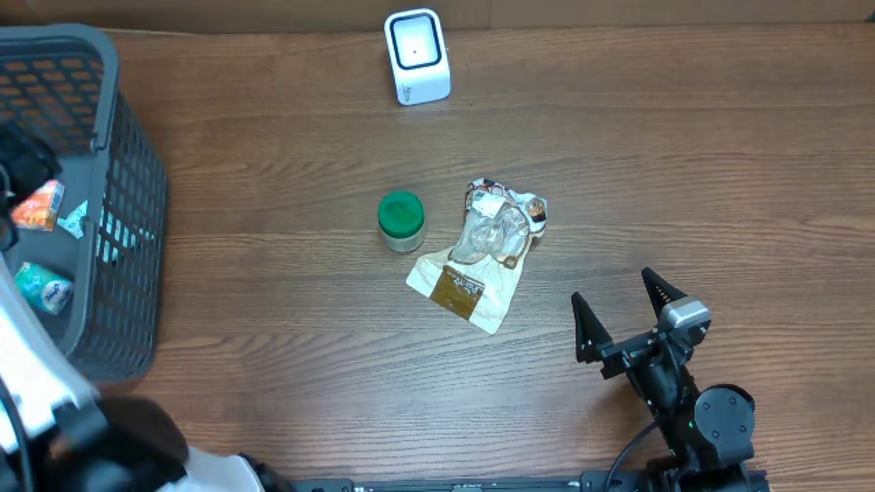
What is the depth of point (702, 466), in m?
0.618
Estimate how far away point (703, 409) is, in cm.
59.1
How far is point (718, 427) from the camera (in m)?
0.585
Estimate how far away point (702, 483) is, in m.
0.638
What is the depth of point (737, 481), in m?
0.634
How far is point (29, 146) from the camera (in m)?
0.596
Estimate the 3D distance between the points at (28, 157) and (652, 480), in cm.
72.9
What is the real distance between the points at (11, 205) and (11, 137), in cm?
6.5
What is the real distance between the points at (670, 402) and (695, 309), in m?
0.111
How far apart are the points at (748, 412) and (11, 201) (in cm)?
73.0
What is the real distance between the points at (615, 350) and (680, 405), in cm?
8.4
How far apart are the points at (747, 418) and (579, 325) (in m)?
0.202
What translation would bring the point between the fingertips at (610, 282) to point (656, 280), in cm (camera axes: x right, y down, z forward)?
5.3, -0.2, -0.8
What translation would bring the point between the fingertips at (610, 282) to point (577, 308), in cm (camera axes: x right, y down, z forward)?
-4.3, 2.9, -1.5
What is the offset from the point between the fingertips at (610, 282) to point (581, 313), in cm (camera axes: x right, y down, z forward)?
-4.1, 3.4, -2.8
